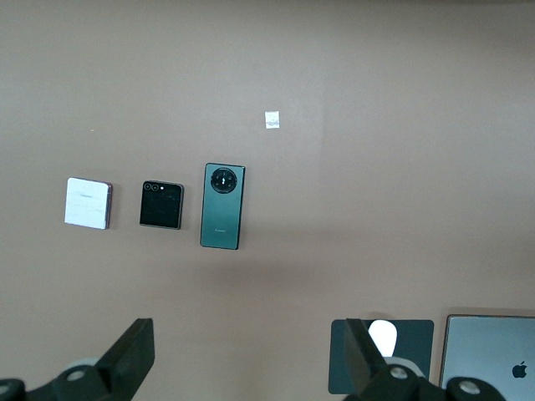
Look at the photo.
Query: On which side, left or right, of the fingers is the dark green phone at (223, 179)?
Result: left
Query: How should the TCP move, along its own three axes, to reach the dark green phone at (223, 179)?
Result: left: 74 mm, up: 70 mm and forward: 426 mm
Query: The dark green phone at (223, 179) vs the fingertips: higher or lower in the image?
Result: higher
